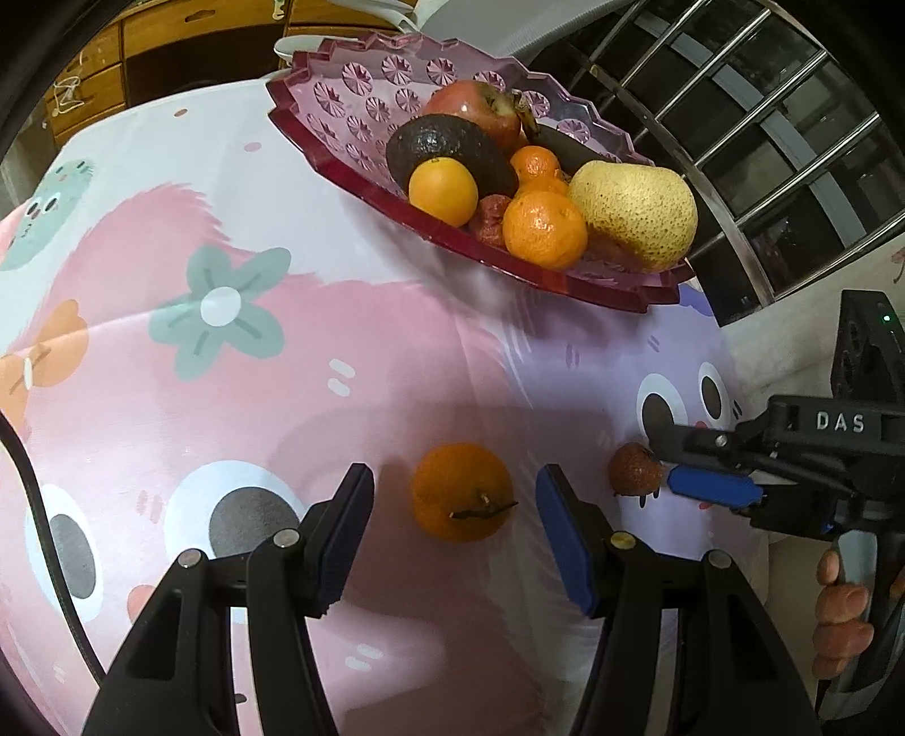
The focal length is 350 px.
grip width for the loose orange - 3.7 cm
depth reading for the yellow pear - 12.6 cm
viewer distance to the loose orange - 11.6 cm
